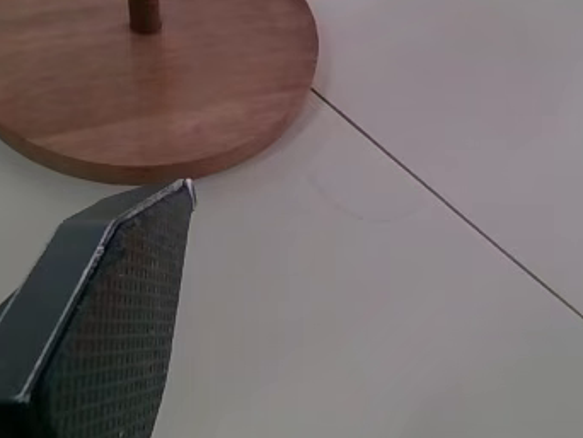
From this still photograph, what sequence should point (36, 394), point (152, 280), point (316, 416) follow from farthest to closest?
point (316, 416)
point (152, 280)
point (36, 394)

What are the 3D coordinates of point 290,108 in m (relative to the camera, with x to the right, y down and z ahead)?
(0.000, -0.045, 0.269)

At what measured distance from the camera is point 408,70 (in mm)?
310

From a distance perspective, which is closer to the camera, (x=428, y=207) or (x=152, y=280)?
(x=152, y=280)

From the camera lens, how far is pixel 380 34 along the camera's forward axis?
0.321 meters

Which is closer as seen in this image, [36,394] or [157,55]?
[36,394]

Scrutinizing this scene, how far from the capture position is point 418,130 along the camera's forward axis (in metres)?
0.290

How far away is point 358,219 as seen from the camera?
10.39 inches

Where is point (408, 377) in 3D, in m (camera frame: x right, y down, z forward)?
(0.039, 0.053, 0.228)

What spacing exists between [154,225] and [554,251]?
215 mm

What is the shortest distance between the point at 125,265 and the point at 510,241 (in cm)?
21.7

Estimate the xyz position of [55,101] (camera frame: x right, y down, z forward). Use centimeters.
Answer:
(-8.9, -4.5, 25.5)

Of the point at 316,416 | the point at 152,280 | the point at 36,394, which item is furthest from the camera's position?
the point at 316,416

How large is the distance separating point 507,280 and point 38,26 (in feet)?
0.693

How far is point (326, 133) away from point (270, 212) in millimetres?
48

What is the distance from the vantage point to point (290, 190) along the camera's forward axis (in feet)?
0.872

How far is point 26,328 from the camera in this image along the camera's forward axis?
0.064m

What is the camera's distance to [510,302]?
250 mm

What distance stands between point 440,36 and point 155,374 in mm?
278

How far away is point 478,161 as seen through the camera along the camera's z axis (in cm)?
28.4

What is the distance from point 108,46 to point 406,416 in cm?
18.1

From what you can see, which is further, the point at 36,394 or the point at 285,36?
the point at 285,36

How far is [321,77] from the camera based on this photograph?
0.986ft
